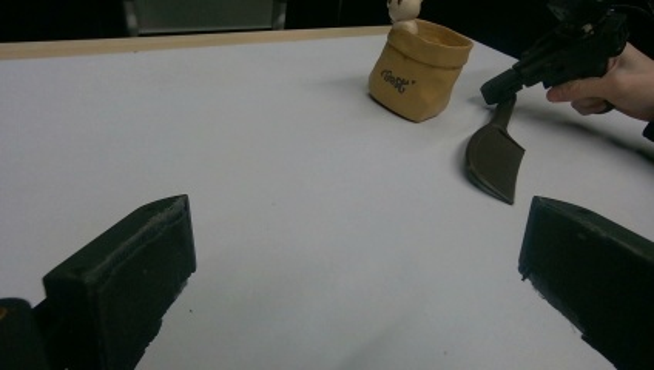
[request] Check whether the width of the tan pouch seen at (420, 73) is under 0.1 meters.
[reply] Yes.
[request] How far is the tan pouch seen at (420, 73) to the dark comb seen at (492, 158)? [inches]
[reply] Roughly 3.9 inches.
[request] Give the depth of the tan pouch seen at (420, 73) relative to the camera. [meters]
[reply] Its depth is about 0.304 meters.
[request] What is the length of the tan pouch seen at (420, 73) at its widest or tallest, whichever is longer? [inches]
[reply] Roughly 4.0 inches.
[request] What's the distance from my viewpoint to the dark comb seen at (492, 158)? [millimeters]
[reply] About 293 millimeters from the camera.
